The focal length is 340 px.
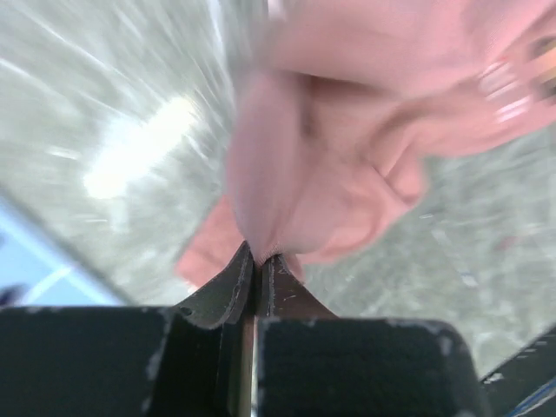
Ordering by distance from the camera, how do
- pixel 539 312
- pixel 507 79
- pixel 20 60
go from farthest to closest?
pixel 539 312 > pixel 507 79 > pixel 20 60

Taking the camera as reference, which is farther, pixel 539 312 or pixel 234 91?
pixel 539 312

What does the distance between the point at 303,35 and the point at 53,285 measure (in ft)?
0.885

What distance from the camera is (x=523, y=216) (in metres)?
0.326

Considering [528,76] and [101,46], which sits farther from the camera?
[528,76]

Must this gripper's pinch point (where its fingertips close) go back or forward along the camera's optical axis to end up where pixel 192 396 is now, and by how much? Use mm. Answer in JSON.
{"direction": "back", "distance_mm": 103}

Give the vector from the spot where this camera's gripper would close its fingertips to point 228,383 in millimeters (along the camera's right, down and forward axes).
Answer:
(-3, 13, -90)

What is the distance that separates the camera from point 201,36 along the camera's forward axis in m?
0.244

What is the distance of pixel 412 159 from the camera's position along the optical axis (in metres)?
0.276

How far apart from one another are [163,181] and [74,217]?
0.075 m

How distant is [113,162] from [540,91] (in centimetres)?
34.7

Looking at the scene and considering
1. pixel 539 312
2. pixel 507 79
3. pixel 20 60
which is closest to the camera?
pixel 20 60

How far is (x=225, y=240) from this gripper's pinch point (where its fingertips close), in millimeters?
133

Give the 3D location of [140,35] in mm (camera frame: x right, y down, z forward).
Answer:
(-96, -124, 238)

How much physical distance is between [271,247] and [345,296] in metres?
0.205

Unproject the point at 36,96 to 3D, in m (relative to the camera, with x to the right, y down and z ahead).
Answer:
(-0.170, -0.080, 0.237)

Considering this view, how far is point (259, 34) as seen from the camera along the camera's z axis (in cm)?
24.9

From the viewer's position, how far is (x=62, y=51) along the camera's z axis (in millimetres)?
233

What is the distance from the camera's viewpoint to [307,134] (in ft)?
0.814

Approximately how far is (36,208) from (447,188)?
1.119ft

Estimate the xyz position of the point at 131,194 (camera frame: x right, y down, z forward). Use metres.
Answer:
(-0.113, -0.013, 0.264)

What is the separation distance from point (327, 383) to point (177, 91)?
25.6 centimetres

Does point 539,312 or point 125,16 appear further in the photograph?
point 539,312

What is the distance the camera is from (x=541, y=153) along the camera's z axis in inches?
12.23

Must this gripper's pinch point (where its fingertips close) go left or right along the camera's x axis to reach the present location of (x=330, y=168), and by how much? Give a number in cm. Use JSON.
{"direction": "right", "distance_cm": 4.7}

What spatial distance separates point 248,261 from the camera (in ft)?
0.385

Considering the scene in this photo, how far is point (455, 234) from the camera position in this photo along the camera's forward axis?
0.319m
